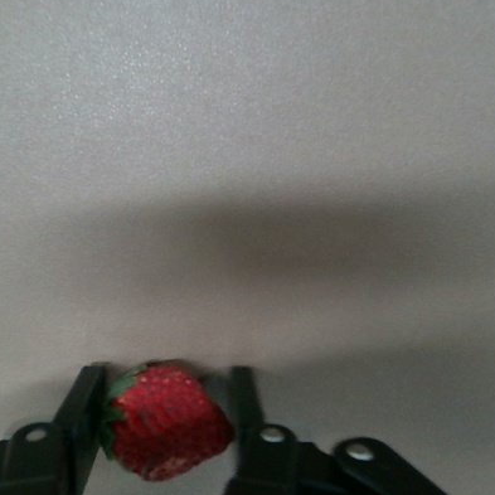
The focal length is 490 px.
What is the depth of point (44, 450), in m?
0.111
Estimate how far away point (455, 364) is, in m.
0.145
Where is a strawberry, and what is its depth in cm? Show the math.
Pixel: (164, 426)
Edges: (104, 450), (205, 395)
Span in pixels = √((205 − 104)² + (450 − 395)²) = 115 px
True span ≈ 3.2 cm
Distance from the camera = focal length × true span ÷ span in pixels = 490 × 3.2 ÷ 115 = 13.6 cm
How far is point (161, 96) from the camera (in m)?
0.143
